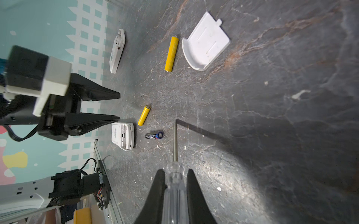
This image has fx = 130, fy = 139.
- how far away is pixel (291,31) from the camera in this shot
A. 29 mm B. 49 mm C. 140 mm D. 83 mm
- D.
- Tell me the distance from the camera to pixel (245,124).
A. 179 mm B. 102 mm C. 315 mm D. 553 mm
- B.
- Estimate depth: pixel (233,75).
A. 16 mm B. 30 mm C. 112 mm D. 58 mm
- C.
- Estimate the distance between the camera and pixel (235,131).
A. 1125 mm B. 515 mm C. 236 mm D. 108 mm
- D.
